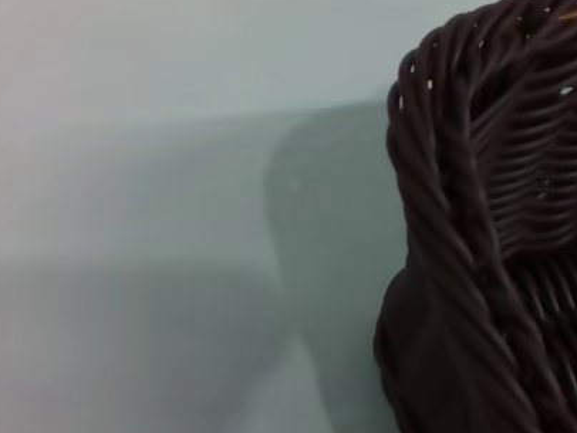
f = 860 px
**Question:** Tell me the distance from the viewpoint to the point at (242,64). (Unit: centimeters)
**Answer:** 35.5

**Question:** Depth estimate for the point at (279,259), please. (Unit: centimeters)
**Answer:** 31.6

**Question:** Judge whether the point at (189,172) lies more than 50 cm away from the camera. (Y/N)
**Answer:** N.

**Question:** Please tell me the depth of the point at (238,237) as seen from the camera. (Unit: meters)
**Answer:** 0.316

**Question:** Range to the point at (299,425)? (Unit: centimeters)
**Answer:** 28.6

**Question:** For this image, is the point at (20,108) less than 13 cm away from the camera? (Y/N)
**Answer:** N.

